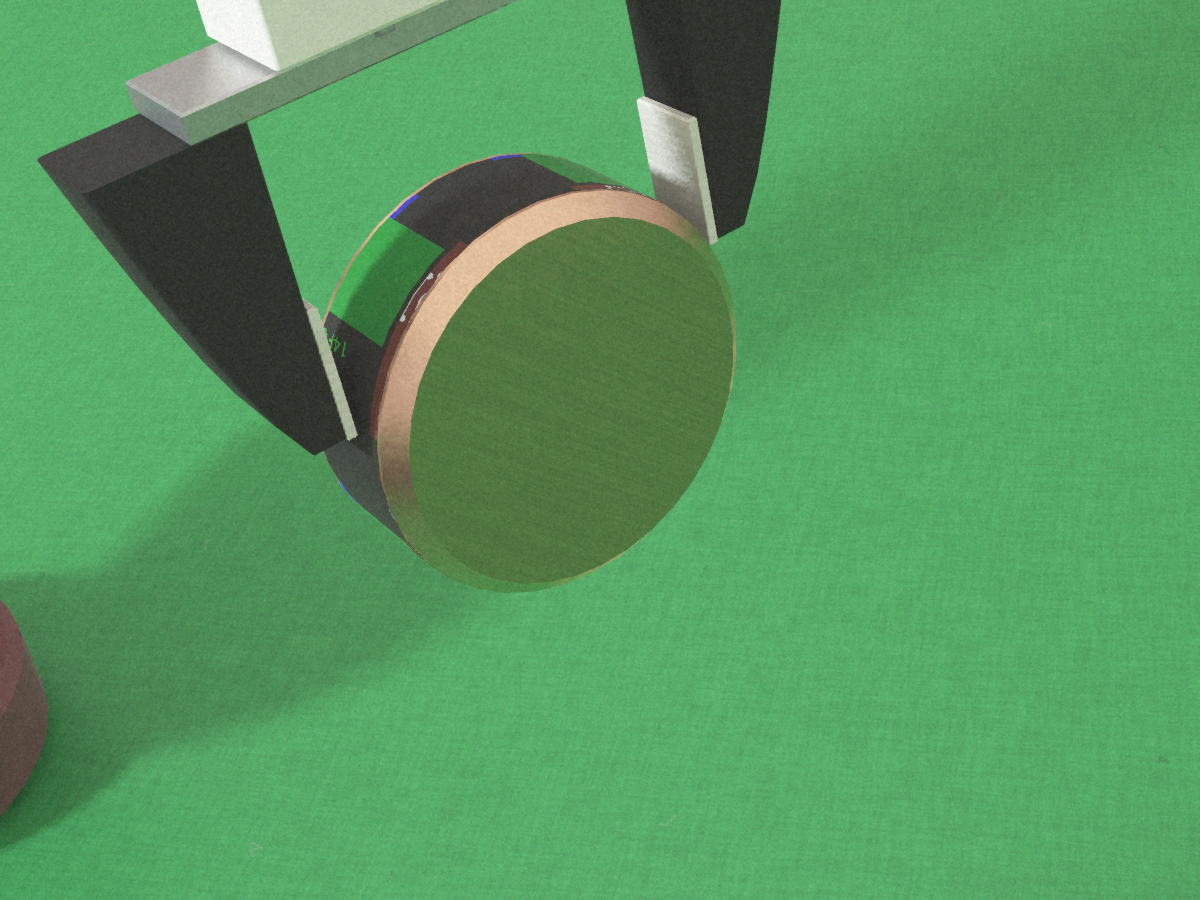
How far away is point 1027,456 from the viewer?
670 mm

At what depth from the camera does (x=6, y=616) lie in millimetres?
622

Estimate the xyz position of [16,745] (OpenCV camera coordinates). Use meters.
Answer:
(-0.182, 0.092, 0.595)

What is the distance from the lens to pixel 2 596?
0.685m

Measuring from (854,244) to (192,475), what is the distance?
0.288 m

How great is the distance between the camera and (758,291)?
77.9 centimetres

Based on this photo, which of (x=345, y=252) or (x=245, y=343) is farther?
(x=345, y=252)

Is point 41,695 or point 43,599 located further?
point 43,599

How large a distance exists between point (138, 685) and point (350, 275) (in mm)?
312

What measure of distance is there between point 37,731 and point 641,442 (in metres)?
0.307

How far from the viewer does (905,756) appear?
1.852 ft

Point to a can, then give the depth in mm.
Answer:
(528, 369), 362 mm

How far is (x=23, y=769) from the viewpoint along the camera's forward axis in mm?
599

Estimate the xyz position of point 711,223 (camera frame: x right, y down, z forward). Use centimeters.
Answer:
(2.3, -4.6, 38.7)

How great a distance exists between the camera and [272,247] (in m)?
0.328

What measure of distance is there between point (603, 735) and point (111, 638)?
18.5cm

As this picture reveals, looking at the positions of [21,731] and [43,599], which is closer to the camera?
[21,731]

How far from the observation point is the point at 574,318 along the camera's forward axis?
0.364 m
